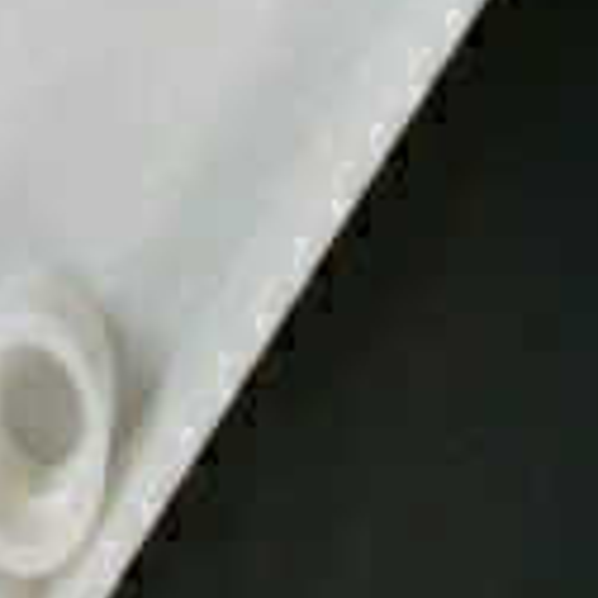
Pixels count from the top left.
**Tell me the distance between the camera and the round socket. Round it.**
17 centimetres

**Depth to point column 158, row 144, please. Round it.**
17 centimetres

**Camera distance of point column 291, row 35? Round it.**
17 centimetres

